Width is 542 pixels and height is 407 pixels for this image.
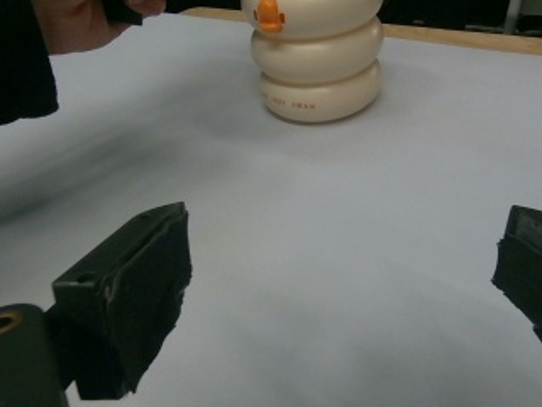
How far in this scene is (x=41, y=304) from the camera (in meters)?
0.205

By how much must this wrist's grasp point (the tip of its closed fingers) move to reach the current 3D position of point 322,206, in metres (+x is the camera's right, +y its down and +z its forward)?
(0.012, -0.005, 0.111)

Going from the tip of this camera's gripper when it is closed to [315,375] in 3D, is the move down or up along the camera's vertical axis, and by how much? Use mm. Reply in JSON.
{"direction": "down", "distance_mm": 64}

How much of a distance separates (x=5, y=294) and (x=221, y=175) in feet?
0.454

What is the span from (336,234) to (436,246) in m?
0.053

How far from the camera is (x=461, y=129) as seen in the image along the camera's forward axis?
25.2cm

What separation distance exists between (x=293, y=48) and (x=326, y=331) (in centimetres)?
18.4

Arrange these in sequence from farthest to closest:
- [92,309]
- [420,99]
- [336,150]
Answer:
[420,99], [336,150], [92,309]

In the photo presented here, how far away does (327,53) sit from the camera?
247 millimetres

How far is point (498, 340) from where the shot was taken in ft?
0.475

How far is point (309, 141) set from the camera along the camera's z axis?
10.78 inches

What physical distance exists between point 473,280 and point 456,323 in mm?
25

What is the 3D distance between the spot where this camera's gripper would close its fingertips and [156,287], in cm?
5.5

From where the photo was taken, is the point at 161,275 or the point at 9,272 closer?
the point at 161,275

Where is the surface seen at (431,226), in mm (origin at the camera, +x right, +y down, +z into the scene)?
(88, 13, 194)

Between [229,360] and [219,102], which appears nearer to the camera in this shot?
[229,360]

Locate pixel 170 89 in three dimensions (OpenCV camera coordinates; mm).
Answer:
(-101, -116, 383)

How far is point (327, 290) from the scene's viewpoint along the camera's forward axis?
0.586 ft

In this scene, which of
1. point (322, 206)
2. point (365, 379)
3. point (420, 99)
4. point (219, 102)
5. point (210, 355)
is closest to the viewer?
point (365, 379)

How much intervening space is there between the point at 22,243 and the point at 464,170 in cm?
28.2

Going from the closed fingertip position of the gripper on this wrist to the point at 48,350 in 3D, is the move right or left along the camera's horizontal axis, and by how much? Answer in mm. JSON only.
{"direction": "left", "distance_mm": 51}

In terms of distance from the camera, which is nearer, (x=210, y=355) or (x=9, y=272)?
(x=210, y=355)

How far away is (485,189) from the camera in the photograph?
207 millimetres

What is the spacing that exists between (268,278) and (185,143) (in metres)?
0.156

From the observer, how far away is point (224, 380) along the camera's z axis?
157 mm

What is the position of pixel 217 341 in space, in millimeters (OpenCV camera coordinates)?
(-24, 63, 171)

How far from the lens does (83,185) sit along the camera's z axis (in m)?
0.282
